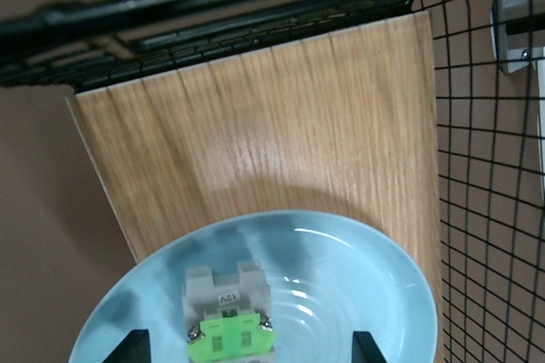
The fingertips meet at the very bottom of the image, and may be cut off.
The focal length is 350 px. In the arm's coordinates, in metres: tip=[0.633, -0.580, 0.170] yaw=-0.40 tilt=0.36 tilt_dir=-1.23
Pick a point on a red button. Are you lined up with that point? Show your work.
Red button: pixel (228, 346)
Spot straight below the gripper: (251, 351)
Error right in the picture ≈ -0.012 m
Error up in the picture ≈ 0.016 m
Picture right, in the arm's axes = (cos(yaw), sin(yaw)) = (cos(-0.40), sin(-0.40)) = (0.921, -0.389)
Picture up, in the arm's axes = (-sin(yaw), cos(yaw)) = (0.389, 0.921)
Move = error right * picture right + error up * picture up = -0.012 * (0.921, -0.389) + 0.016 * (0.389, 0.921) = (-0.005, 0.019) m
Goal = tip + move = (0.633, -0.580) + (-0.005, 0.019) = (0.628, -0.561) m
Distance to move = sqrt((-0.005)^2 + 0.019^2) = 0.01965 m
Lined up (within 0.02 m)? 0.01965 < 0.02, so yes
